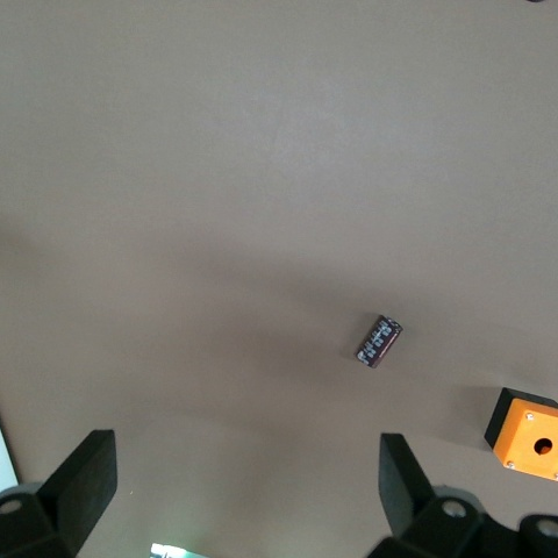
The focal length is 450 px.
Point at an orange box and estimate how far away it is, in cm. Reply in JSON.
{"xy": [533, 435], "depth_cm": 52.3}
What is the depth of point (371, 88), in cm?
51.7
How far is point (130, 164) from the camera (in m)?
0.551
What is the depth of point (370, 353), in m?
0.554
